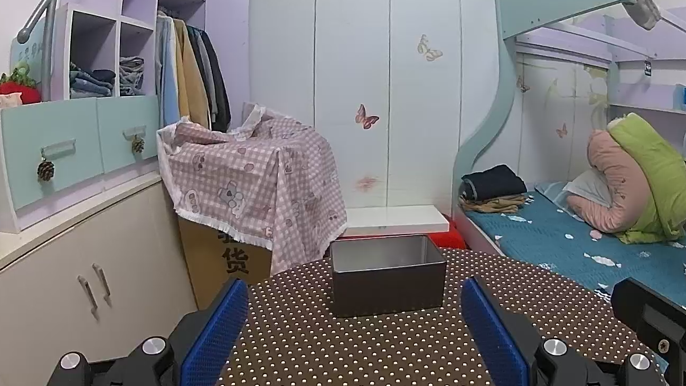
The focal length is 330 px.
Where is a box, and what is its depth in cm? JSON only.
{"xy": [380, 275], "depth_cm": 38.7}
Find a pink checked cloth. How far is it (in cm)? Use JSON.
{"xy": [263, 182], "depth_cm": 99.8}
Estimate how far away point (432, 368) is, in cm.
30.3
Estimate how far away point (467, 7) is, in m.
1.56
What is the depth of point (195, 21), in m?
1.45
